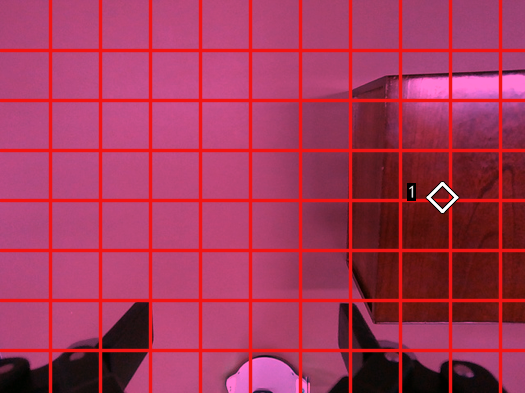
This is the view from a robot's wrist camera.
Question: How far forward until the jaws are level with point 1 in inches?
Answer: 10.0 in

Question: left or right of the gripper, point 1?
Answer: right

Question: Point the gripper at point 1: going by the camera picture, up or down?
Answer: up

